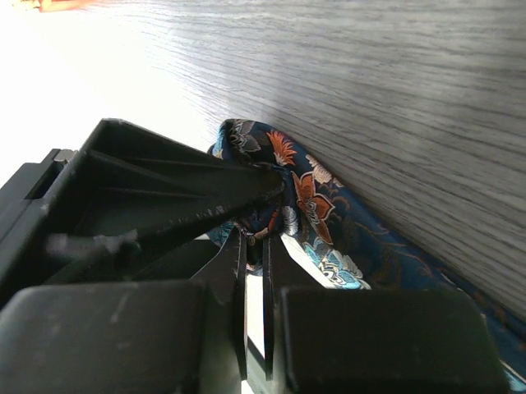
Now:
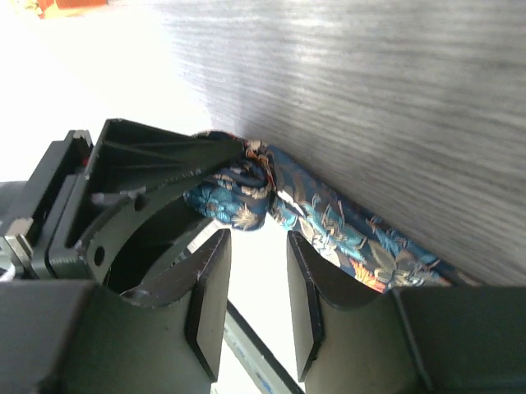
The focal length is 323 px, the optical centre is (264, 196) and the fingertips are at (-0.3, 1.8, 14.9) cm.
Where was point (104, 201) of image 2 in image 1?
[66, 251]
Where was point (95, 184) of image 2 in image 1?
[57, 220]
